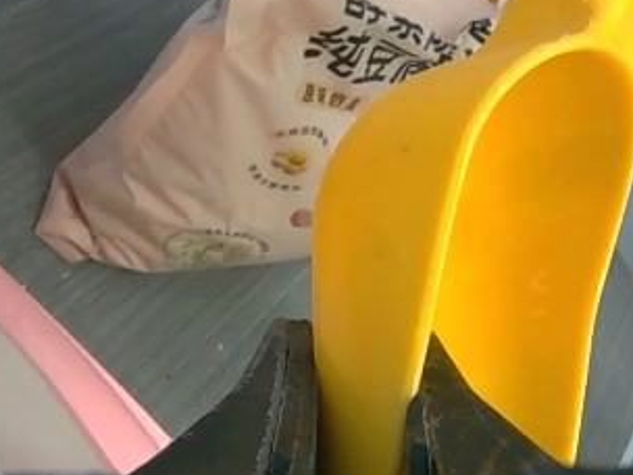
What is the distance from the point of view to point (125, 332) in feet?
1.400

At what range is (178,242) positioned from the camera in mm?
398

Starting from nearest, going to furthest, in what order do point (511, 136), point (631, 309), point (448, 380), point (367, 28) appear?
point (448, 380) → point (511, 136) → point (367, 28) → point (631, 309)

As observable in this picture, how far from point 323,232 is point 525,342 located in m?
0.054

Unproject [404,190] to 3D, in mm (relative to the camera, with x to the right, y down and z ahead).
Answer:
(12, -6, 113)

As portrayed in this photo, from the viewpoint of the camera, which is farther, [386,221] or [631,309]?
[631,309]

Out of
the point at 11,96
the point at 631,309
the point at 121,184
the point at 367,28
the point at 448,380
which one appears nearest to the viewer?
the point at 448,380

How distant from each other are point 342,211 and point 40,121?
0.351 meters

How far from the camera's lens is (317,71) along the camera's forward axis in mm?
339

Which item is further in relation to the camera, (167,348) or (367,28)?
(167,348)

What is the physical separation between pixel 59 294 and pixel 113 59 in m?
0.143

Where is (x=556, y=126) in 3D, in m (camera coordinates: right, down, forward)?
(0.044, -0.021, 0.148)

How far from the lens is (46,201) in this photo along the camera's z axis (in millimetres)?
421

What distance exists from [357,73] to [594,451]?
0.409m

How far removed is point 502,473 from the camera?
0.254ft

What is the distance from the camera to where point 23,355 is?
25.8cm

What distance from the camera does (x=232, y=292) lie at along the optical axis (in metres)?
0.472

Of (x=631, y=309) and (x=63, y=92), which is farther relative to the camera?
(x=631, y=309)

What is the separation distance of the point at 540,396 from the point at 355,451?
0.057 metres

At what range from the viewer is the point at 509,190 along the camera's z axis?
6.20 inches

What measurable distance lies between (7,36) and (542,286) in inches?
14.47

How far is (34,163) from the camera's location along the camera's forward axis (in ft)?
1.400

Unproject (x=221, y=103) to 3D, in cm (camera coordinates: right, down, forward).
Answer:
(-3.7, -5.3, 32.9)
